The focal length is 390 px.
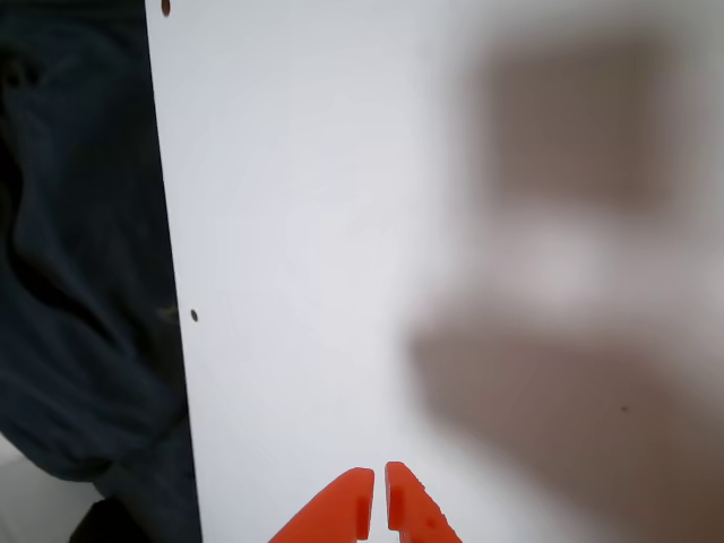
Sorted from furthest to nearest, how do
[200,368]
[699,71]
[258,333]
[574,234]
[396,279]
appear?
[200,368]
[258,333]
[396,279]
[574,234]
[699,71]

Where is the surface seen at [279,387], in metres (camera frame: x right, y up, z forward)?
(-0.039, -0.054, 0.191)

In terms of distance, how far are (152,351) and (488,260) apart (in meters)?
0.347

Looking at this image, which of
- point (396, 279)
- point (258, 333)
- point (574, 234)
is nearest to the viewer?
point (574, 234)

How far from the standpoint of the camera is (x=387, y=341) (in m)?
0.138

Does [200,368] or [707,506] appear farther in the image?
[200,368]

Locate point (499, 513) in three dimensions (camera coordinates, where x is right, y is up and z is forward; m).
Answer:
(0.046, -0.077, 0.128)

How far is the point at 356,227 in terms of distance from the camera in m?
0.132

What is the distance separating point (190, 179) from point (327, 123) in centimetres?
9.5

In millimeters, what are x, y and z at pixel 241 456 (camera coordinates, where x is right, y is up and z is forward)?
(-73, -110, 242)

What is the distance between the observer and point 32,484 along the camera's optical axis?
732 millimetres

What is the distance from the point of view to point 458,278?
0.374ft

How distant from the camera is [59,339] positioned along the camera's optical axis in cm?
35.4

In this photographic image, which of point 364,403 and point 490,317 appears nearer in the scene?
point 490,317

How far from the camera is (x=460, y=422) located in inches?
5.05

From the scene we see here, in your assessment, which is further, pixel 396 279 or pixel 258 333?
pixel 258 333

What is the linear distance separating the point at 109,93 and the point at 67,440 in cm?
41.5

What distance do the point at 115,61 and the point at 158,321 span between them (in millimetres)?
205

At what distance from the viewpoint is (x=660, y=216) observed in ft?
0.266

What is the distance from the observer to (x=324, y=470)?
18.8 centimetres

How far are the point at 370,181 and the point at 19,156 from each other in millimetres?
324

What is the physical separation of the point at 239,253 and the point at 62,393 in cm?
34.6

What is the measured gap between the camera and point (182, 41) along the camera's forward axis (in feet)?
0.538
